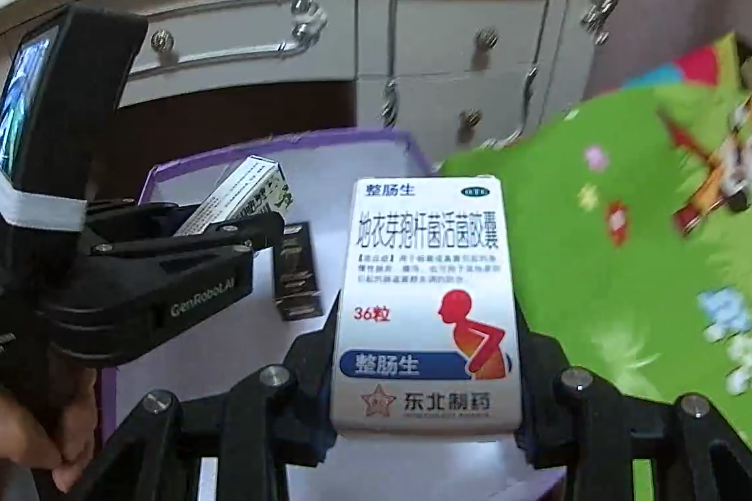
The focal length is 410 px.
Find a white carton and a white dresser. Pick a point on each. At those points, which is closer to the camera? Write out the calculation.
White carton: pixel (427, 329), depth: about 8.9 cm
White dresser: pixel (463, 26), depth: about 44.1 cm
Comparison: 8.9 < 44.1
Answer: white carton
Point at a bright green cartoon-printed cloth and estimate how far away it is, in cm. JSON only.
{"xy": [688, 242], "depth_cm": 28.1}
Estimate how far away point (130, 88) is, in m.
0.381
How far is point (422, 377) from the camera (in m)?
0.083
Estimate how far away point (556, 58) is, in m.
0.527
